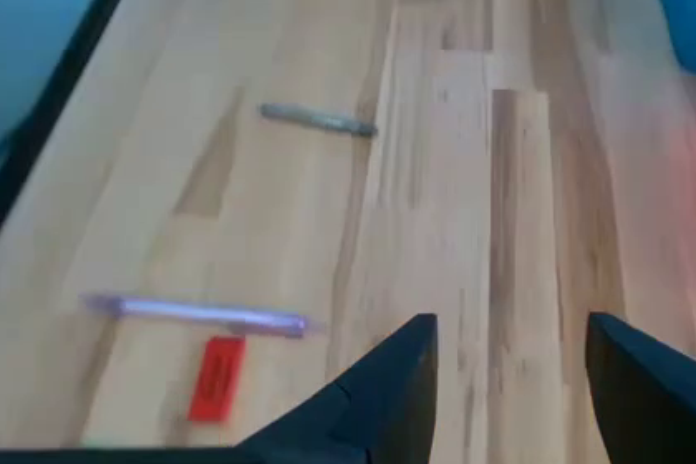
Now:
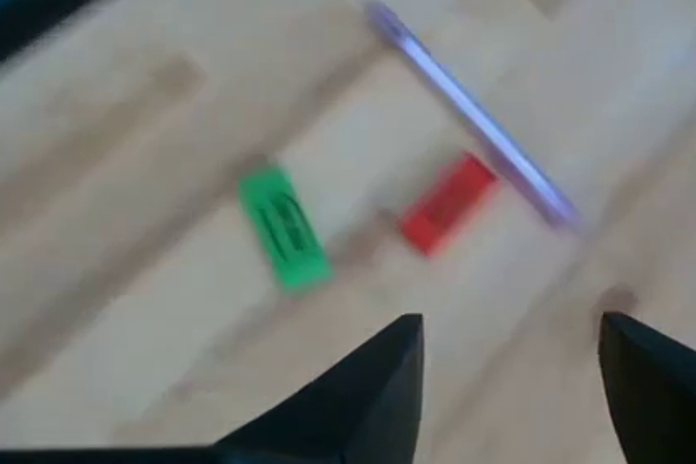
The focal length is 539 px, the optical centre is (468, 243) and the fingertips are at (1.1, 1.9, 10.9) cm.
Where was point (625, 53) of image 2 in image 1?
[282, 198]
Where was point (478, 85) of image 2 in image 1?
[193, 291]
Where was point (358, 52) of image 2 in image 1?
[98, 337]
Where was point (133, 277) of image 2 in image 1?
out of view
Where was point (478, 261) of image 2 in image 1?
[260, 398]
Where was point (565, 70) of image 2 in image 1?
[248, 238]
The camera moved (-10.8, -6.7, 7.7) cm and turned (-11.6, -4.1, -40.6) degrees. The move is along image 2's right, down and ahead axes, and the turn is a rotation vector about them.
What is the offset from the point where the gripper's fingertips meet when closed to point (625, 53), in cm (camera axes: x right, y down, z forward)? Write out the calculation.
Match in image 1: (282, 198)
Lens distortion: small
Without the rotation = (282, 198) rotated by (11.6, 4.1, 40.6) degrees = (426, -8)
Parallax in x = 426 - 625 = -199 px
Pixels from centre = 426 - 468 = -42 px
Depth = (focal length × move right - pixels from centre × move ahead) / parallax = (539 × (-10.8) - (-42) × 7.7) / (-199) = (-5821.2 - (-323.4)) / (-199) = -5497.8 / (-199) = 27.6 cm
Right of the camera = (x - centre x) × depth / focal length = (625 - 468) × 27.6 / 539 = 8.0 cm
Down from the camera = (y - centre y) × depth / focal length = (53 - 243) × 27.6 / 539 = -9.7 cm
Offset = (right, down, depth) - fingertips = (8.0, -9.7, 27.6) - (1.1, 1.9, 10.9) = (6.9, -11.6, 16.7) cm
Would the fingertips close on that exact spot? no
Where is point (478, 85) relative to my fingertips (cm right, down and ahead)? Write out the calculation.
Match in image 1: (193, 291)
Lens distortion: small
Without the rotation = (193, 291) rotated by (11.6, 4.1, 40.6) degrees = (300, 12)
Parallax in x = 300 - 478 = -178 px
Pixels from centre = 300 - 468 = -168 px
Depth = (focal length × move right - pixels from centre × move ahead) / parallax = (539 × (-10.8) - (-168) × 7.7) / (-178) = (-5821.2 - (-1293.6)) / (-178) = -4527.6 / (-178) = 25.4 cm
Right of the camera = (x - centre x) × depth / focal length = (478 - 468) × 25.4 / 539 = 0.5 cm
Down from the camera = (y - centre y) × depth / focal length = (85 - 243) × 25.4 / 539 = -7.4 cm
Offset = (right, down, depth) - fingertips = (0.5, -7.4, 25.4) - (1.1, 1.9, 10.9) = (-0.6, -9.3, 14.5) cm
Would the fingertips close on that exact spot? no
